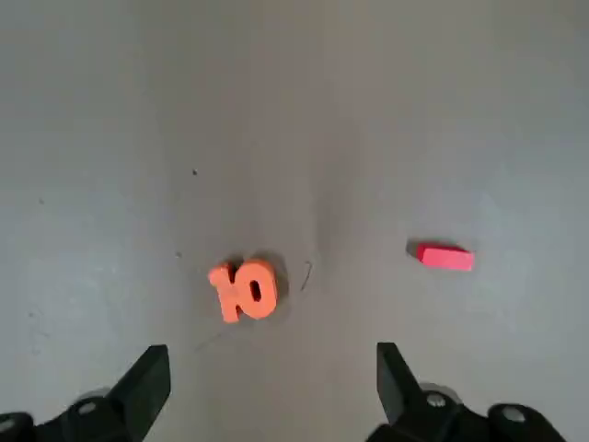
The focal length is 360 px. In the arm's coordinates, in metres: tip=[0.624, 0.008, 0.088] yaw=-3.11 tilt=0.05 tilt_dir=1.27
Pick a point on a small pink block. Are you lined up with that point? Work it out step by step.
Small pink block: at (451, 258)
Spot straight below the gripper: (285, 283)
Error right in the picture: about 0.104 m
Error up in the picture: about 0.021 m
Picture right, in the arm's axes = (cos(yaw), sin(yaw)) = (cos(-3.11), sin(-3.11)) = (-1.000, -0.032)
Picture up, in the arm's axes = (-sin(yaw), cos(yaw)) = (0.032, -1.000)
Move = error right * picture right + error up * picture up = 0.104 * (-1.000, -0.032) + 0.021 * (0.032, -1.000) = (-0.103, -0.024) m
Goal = tip + move = (0.624, 0.008) + (-0.103, -0.024) = (0.521, -0.016) m
Length of the move = sqrt((-0.103)^2 + (-0.024)^2) = 0.106 m
Lined up (within 0.02 m)? 0.106 >= 0.02, so no
